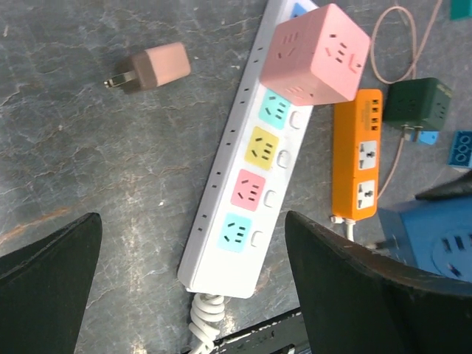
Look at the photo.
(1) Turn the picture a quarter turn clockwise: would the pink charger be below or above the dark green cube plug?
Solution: above
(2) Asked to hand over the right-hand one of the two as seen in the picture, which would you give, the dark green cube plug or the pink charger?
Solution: the dark green cube plug
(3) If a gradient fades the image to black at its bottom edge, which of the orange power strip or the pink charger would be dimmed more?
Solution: the orange power strip
